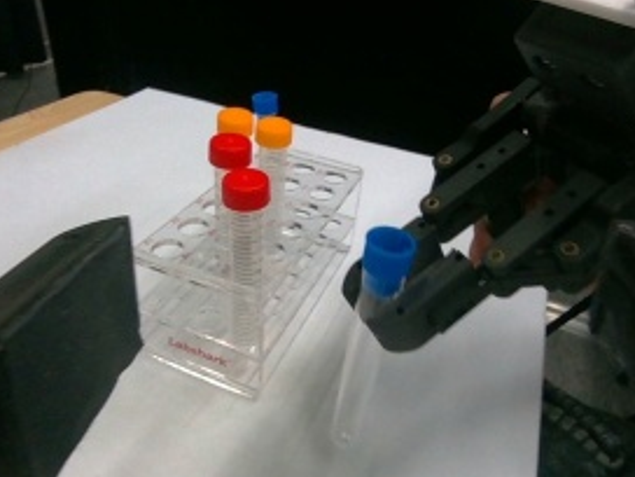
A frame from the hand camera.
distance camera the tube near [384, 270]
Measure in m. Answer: 0.161 metres
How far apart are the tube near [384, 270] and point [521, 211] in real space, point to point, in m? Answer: 0.088 metres
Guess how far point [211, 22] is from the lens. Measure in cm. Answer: 109.7 centimetres
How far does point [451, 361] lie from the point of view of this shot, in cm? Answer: 31.2 centimetres
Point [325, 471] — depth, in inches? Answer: 9.8 inches
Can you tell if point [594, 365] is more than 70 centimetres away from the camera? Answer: Yes
